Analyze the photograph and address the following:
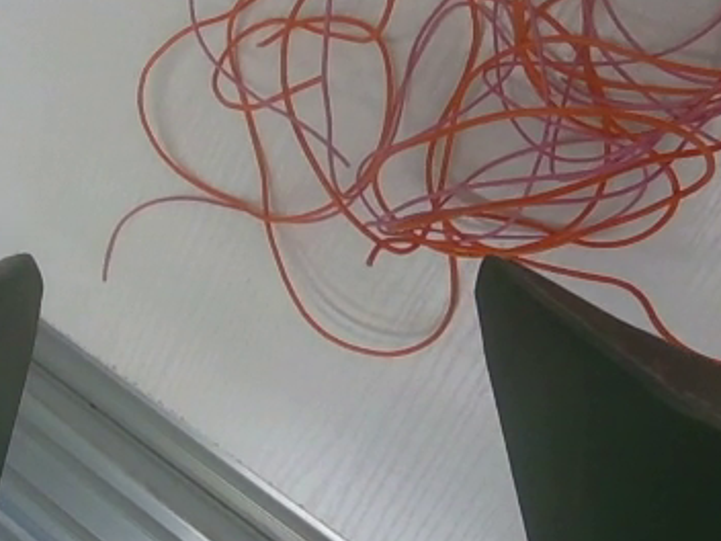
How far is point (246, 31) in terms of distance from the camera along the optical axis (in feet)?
0.90

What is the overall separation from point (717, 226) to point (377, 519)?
158 mm

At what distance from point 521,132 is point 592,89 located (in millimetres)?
25

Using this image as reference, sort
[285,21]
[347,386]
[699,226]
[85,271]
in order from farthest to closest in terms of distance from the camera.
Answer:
[85,271] > [347,386] > [285,21] > [699,226]

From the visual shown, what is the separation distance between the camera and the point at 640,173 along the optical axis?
0.25 m

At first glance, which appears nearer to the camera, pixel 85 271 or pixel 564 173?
pixel 564 173

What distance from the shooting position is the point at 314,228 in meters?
0.29

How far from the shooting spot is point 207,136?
291 millimetres

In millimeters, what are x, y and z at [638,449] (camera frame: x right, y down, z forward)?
(30, 19, 95)

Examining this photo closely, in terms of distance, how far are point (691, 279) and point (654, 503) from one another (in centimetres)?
17.7

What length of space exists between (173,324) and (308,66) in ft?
0.39

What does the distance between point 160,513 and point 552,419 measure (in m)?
0.26

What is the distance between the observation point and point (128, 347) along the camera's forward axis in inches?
12.95

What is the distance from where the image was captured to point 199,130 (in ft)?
0.96

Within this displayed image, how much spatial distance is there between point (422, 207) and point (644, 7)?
90 mm

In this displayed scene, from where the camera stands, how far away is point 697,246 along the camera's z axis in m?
0.25

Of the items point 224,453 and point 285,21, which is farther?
point 224,453

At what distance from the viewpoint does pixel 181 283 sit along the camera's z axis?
1.023 ft

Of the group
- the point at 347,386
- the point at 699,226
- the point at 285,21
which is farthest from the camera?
the point at 347,386

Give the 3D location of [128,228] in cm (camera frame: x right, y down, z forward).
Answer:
(-9.3, -1.7, 31.3)

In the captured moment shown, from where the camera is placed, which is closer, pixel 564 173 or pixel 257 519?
pixel 564 173

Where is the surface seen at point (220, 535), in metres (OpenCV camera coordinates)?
(-0.059, 0.109, 0.337)

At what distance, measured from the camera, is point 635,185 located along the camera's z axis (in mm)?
251
